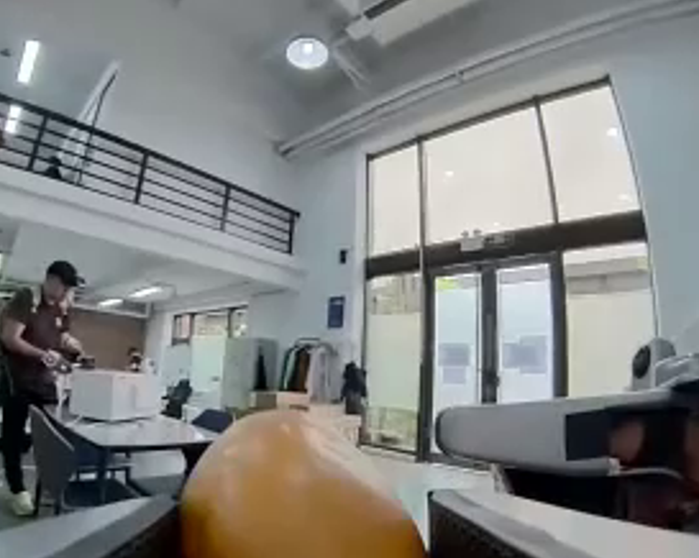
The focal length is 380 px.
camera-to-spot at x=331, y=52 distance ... 15 ft
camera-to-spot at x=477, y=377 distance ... 13 ft
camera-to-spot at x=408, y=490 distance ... 10 ft
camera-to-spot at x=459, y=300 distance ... 14 ft
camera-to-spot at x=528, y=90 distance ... 14 ft
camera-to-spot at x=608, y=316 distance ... 11 ft
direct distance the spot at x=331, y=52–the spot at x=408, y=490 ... 16 ft
